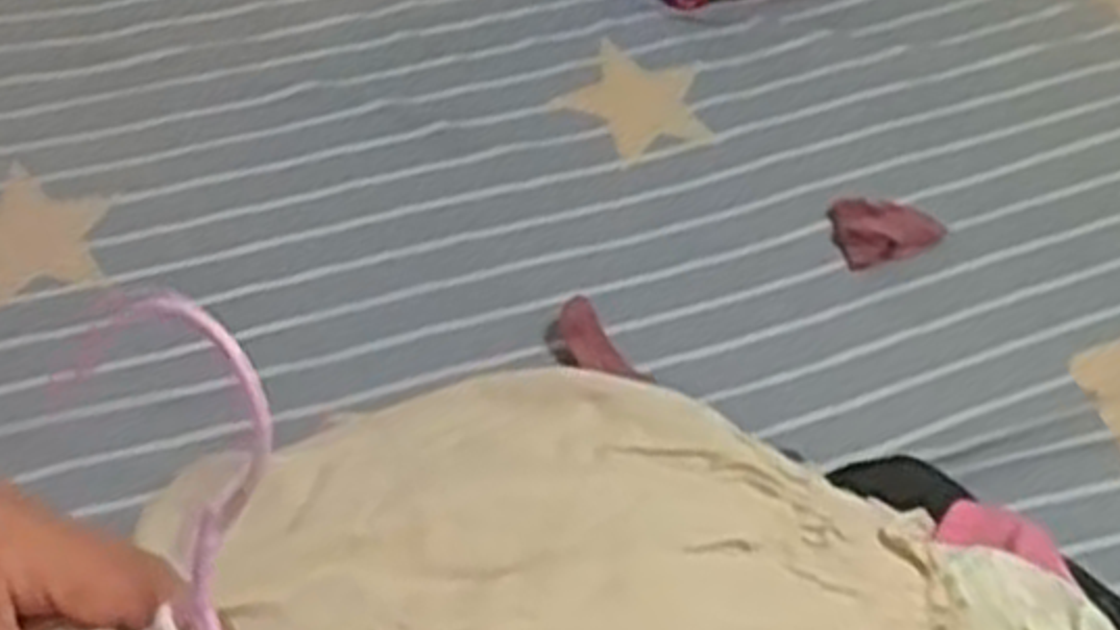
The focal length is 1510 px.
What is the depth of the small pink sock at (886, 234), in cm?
138.4
